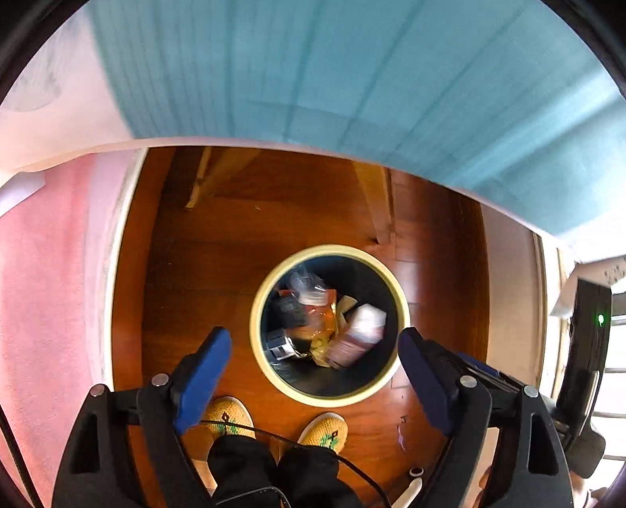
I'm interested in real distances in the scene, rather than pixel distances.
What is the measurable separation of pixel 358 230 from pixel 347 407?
1.508 feet

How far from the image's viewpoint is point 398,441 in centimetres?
53.2

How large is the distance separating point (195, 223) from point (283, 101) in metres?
0.55

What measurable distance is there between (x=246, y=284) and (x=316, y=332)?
0.651 feet

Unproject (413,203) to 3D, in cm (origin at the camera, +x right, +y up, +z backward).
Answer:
(30.5, 15.5, -69.3)

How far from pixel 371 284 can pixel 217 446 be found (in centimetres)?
47.9

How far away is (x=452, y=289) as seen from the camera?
668 millimetres

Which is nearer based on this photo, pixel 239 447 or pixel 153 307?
pixel 239 447

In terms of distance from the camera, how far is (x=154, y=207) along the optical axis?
1.245 feet

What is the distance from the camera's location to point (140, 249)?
0.35 m

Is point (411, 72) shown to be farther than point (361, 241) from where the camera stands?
No

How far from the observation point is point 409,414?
0.56 m

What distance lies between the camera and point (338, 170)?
2.152 feet

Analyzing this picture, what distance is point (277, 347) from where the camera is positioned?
39.7cm

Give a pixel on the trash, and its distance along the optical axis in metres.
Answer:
(333, 327), 0.459 metres

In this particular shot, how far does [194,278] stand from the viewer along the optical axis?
0.52 meters

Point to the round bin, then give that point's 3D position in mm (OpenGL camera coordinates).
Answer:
(404, 303), at (140, -75, -352)

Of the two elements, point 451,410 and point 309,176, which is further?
point 309,176

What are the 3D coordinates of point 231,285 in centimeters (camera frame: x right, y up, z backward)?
(-18.6, -7.2, -53.3)
